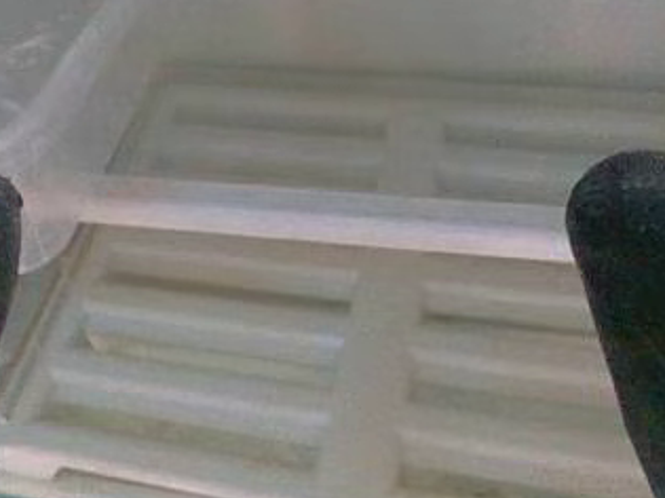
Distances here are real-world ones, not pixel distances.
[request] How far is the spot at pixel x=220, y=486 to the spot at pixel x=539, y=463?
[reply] It's about 11.3 centimeters.
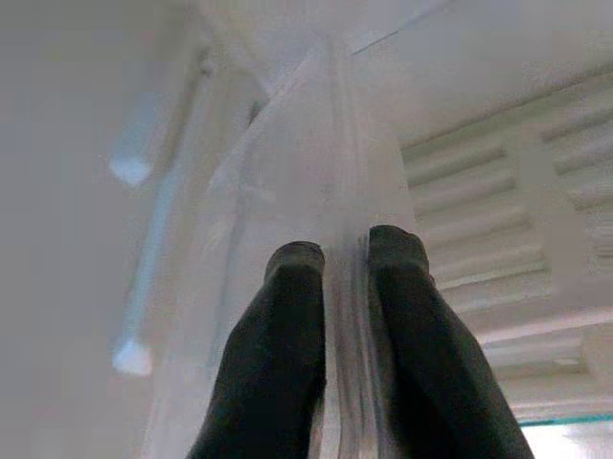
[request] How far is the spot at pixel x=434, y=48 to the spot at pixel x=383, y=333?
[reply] It's about 26.5 centimeters.
